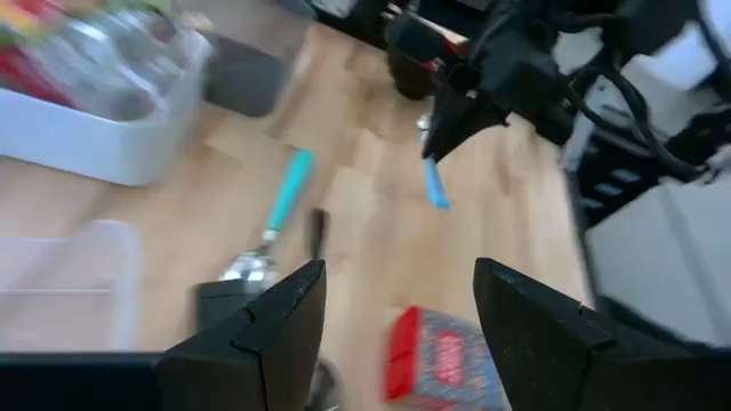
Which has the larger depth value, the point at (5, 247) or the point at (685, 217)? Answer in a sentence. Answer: Looking at the point at (5, 247) and the point at (685, 217), the one further back is the point at (685, 217).
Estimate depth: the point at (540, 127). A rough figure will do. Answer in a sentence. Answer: The depth of the point at (540, 127) is 33 cm.
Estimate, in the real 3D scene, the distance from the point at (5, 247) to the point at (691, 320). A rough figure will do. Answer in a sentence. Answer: The segment joining the point at (5, 247) and the point at (691, 320) has a length of 241 cm.
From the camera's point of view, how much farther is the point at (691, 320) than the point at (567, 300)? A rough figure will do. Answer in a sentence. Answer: Behind the point at (567, 300), at a greater camera distance, sits the point at (691, 320), by 169 cm.
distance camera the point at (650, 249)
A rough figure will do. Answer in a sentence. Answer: From the look of it, the point at (650, 249) is 201 cm from the camera.
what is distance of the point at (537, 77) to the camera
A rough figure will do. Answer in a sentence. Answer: Along the camera's viewing axis, the point at (537, 77) is 26 cm out.
